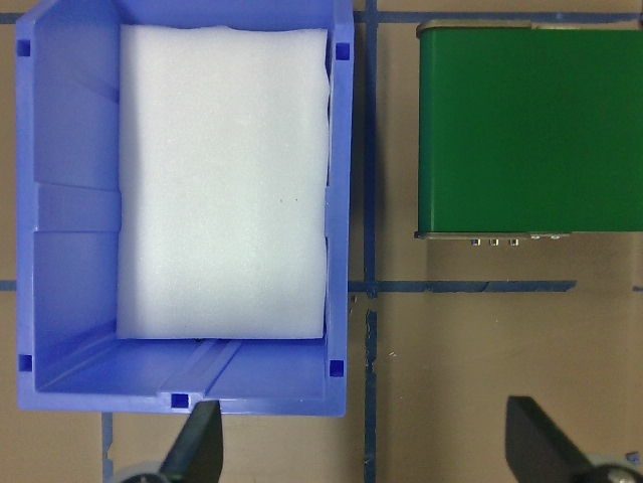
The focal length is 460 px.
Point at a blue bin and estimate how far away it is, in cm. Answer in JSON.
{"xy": [74, 366], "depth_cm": 31.9}
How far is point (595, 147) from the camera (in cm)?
33.5
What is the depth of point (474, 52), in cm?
33.5
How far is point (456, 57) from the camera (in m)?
0.335
